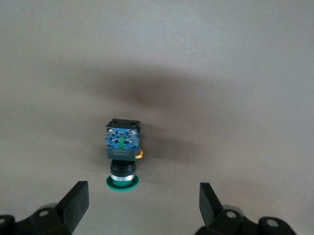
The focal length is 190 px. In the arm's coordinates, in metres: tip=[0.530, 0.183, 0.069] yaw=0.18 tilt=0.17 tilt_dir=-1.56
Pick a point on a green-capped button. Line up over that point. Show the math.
Green-capped button: at (121, 145)
Spot straight below the gripper: (150, 149)
Error right in the image ≈ -0.029 m
Error up in the image ≈ 0.018 m
Image right, in the arm's axes = (cos(yaw), sin(yaw)) = (cos(0.18), sin(0.18)) = (0.984, 0.179)
Image up, in the arm's axes = (-sin(yaw), cos(yaw)) = (-0.179, 0.984)
Move = error right × image right + error up × image up = -0.029 × (0.984, 0.179) + 0.018 × (-0.179, 0.984) = (-0.032, 0.013) m
Target = tip + move = (0.530, 0.183) + (-0.032, 0.013) = (0.498, 0.196) m
Distance to move = √((-0.032)² + 0.013²) = 0.035 m
Lined up before the move (within 0.02 m)? 0.035 ≥ 0.02, so no
